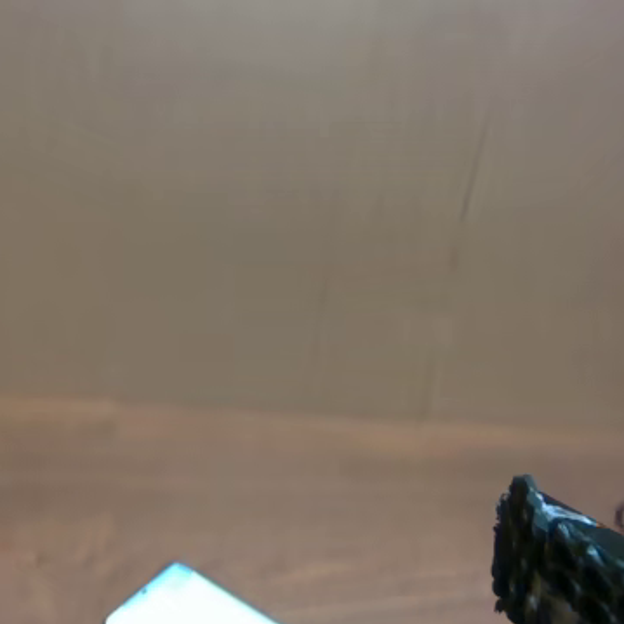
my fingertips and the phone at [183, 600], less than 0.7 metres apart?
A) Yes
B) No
A)
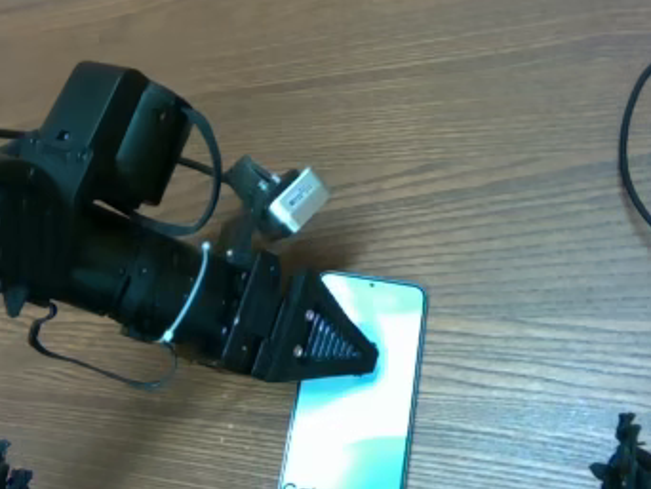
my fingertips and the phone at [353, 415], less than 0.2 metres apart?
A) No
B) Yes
A)
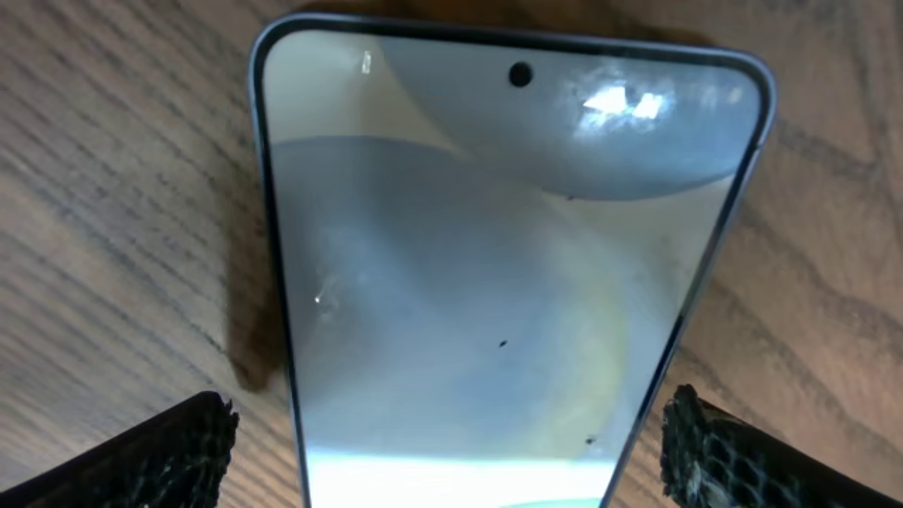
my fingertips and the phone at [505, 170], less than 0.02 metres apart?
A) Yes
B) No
B)
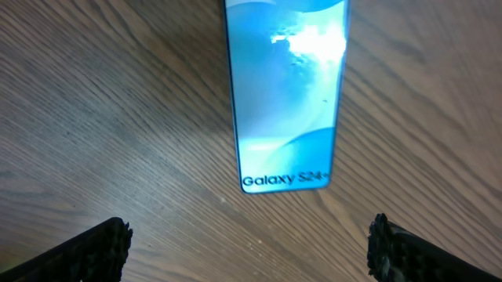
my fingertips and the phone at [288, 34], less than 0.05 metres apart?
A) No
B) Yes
A)
